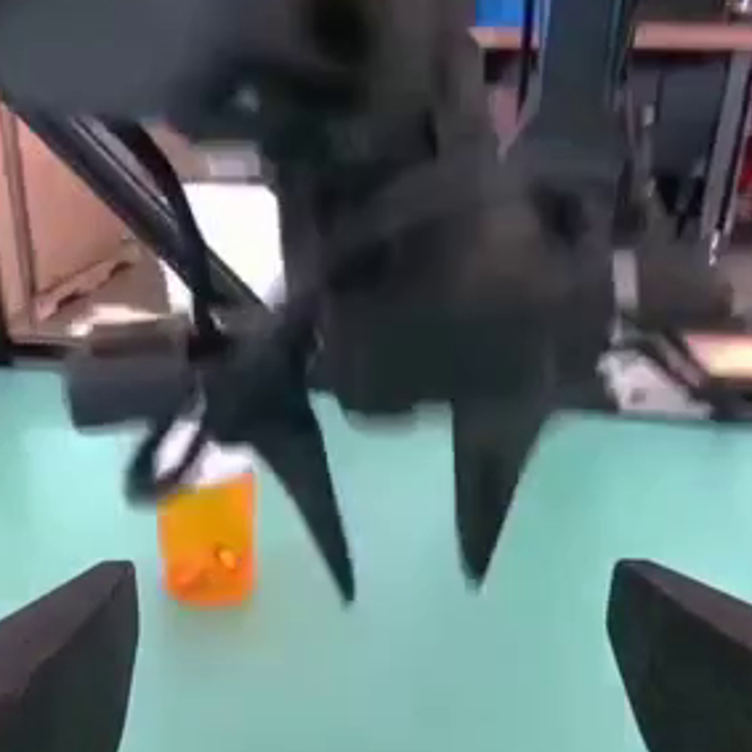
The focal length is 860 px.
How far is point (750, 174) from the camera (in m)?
3.271
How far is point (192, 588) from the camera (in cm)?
34.6
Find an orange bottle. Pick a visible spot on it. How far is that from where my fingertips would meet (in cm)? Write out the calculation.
Where the fingertips would meet: pixel (373, 590), depth: about 10.9 cm
Orange bottle: pixel (205, 516), depth: about 33.1 cm
Forward = object depth - fingertip depth = 33.1 - 10.9 = 22.2 cm
Right of the fingertips: about -4.3 cm
Down from the fingertips: about 0.9 cm
Straight-line distance = sqrt(forward^2 + right^2 + down^2) = sqrt(22.2^2 + (-4.3)^2 + 0.9^2) = 22.6 cm
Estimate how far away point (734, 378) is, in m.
0.512
